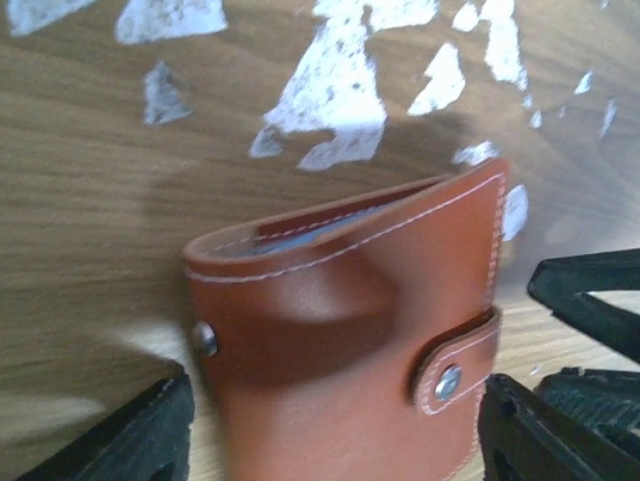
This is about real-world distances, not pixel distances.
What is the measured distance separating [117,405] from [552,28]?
140 mm

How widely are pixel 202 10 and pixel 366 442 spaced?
3.75 inches

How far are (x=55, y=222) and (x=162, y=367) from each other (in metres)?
0.04

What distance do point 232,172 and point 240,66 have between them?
0.02m

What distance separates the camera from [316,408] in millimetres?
95

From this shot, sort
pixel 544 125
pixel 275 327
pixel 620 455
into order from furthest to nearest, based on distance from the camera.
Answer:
pixel 544 125 > pixel 275 327 > pixel 620 455

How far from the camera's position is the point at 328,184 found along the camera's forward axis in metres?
0.10

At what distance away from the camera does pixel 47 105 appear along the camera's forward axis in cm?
6.7

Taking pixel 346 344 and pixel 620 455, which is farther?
pixel 346 344

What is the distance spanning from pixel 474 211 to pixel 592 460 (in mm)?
57

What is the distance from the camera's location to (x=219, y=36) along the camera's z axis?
0.252ft

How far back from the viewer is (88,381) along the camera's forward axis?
8.5 centimetres

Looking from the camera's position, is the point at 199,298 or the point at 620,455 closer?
the point at 620,455

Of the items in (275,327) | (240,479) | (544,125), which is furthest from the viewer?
(544,125)

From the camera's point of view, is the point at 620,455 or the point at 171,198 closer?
the point at 620,455

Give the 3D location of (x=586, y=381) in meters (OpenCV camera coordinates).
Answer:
(0.063, 0.033, 0.108)

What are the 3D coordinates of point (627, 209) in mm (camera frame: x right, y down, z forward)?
(132, -13, 196)

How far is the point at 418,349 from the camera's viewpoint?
108mm

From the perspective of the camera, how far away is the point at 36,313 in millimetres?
76

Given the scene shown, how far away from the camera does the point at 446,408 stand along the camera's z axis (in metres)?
0.12

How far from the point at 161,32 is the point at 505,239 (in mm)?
118

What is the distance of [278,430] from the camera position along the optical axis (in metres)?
0.09

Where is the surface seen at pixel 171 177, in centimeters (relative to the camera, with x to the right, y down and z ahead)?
(-2.5, -1.1, 8.1)
